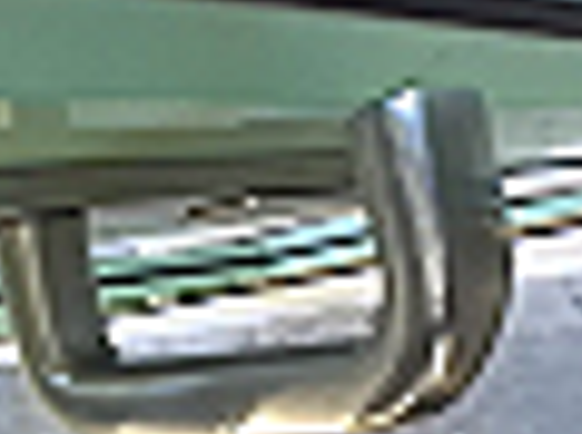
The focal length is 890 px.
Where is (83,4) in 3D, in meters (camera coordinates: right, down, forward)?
(-0.033, -0.034, 0.143)

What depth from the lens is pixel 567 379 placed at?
127.8 centimetres

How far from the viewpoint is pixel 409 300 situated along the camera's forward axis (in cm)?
16.3

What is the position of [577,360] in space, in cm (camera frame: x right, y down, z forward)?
(39.8, 20.3, 126.8)

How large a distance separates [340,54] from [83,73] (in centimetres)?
5.8

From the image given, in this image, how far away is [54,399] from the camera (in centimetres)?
22.4

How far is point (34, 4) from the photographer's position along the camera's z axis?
0.452 ft

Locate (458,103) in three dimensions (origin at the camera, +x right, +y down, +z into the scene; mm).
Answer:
(31, -21, 173)

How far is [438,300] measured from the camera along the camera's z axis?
0.161 m

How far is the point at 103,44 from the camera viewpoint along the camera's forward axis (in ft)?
0.514

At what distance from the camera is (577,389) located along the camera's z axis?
4.169ft

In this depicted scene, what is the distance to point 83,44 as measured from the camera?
0.154 metres

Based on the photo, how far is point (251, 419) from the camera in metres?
0.184
